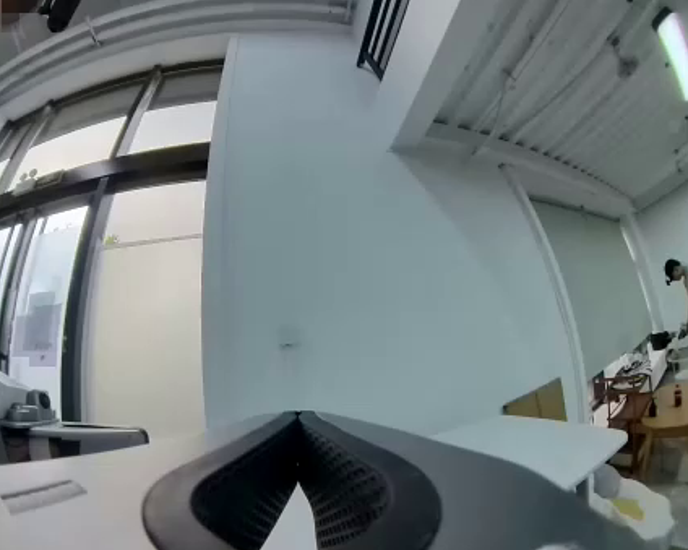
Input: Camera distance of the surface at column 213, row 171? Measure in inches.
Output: Roughly 47.9 in from the viewpoint.
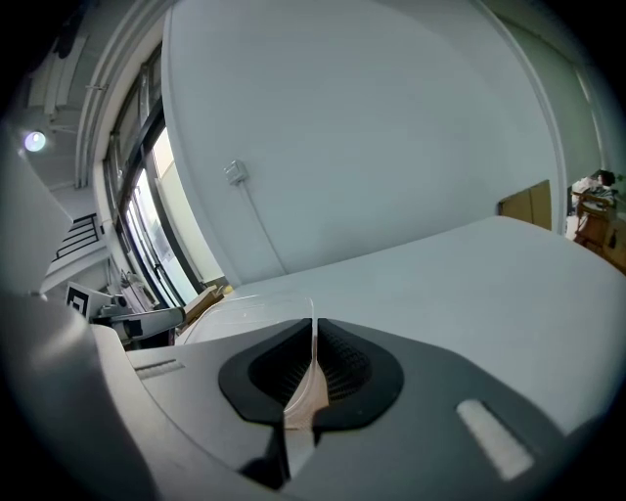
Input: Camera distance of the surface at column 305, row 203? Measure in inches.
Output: Roughly 22.5 in from the viewpoint.
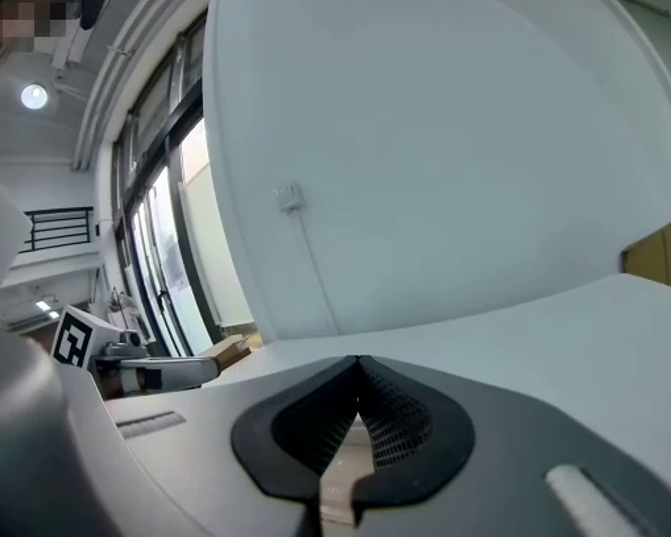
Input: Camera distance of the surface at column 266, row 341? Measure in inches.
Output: Roughly 33.2 in from the viewpoint.
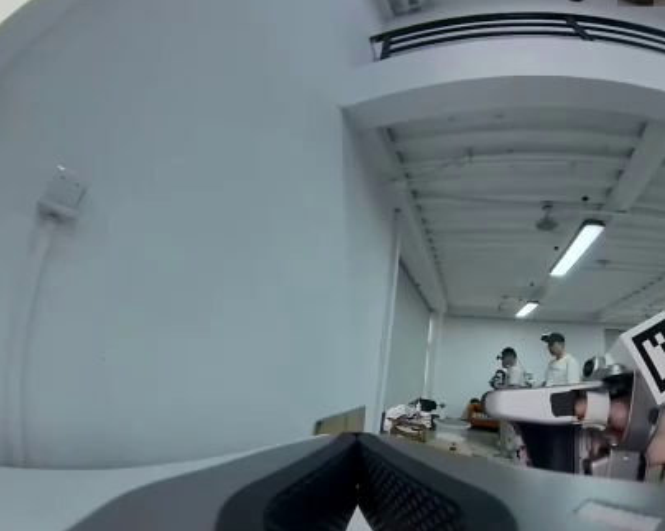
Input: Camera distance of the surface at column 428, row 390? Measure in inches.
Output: Roughly 171.6 in from the viewpoint.
